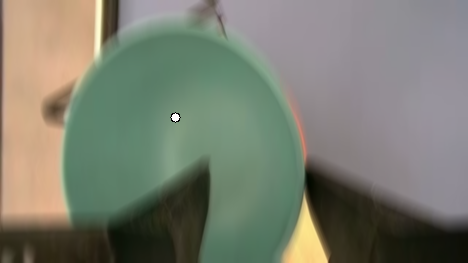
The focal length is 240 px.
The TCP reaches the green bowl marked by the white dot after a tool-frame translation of 55 millimetres left, 7 millimetres up and 74 millimetres forward.
